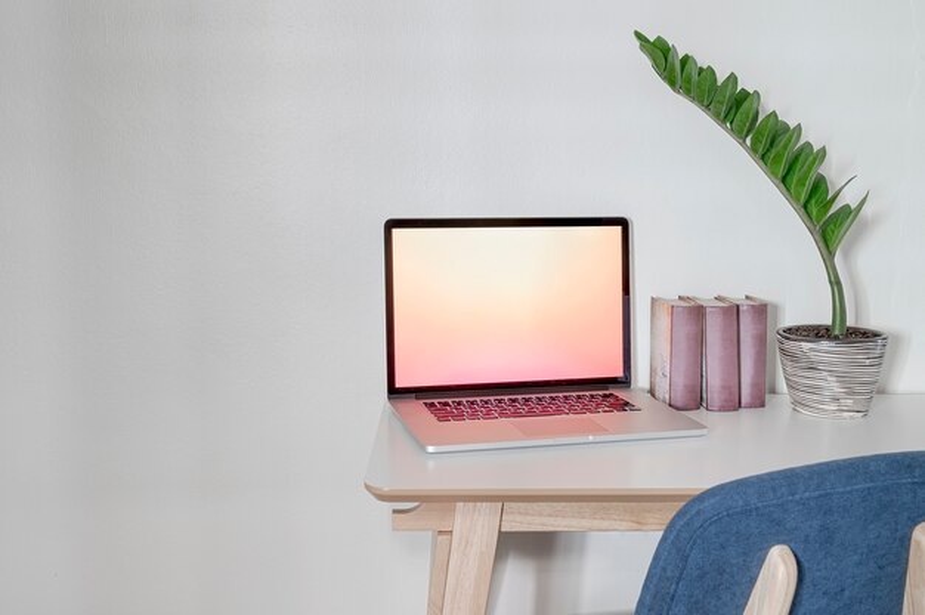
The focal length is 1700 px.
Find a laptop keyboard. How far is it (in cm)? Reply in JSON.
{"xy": [528, 407], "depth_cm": 227.4}
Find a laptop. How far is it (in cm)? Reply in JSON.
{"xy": [516, 333], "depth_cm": 238.3}
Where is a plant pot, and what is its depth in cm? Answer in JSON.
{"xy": [832, 370], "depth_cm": 227.1}
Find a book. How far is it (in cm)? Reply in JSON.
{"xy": [676, 352], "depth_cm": 232.0}
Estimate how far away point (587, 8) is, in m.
2.382
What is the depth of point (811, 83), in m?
2.418
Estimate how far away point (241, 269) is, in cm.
239.5
